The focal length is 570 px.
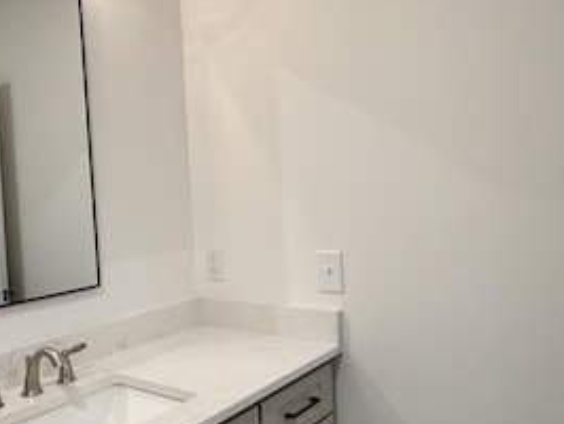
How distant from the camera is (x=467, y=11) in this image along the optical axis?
60.3 inches

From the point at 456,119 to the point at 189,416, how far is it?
39.6 inches

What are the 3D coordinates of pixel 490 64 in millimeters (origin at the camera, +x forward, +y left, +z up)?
(1512, -510, 369)

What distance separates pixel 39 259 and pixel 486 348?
1222mm

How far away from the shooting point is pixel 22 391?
1377mm

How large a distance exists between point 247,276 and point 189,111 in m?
0.62

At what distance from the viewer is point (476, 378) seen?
1.58 m

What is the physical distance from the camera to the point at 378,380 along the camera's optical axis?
1723 millimetres

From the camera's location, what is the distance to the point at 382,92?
1.66m

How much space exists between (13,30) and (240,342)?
112cm

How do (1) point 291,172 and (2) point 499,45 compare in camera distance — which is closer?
(2) point 499,45

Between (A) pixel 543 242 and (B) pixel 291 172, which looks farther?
(B) pixel 291 172

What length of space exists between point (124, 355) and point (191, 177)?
0.67 m

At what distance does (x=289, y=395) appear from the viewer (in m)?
1.54

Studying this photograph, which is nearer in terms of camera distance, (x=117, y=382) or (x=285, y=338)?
(x=117, y=382)

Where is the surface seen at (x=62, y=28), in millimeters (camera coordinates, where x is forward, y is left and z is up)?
(1581, 641, 528)

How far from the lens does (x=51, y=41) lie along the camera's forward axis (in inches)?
61.2

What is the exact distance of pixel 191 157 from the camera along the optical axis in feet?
6.62

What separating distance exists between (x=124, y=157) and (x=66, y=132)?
0.22 meters

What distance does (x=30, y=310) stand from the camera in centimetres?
148

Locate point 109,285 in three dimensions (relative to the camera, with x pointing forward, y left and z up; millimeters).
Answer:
(1715, 546, -228)
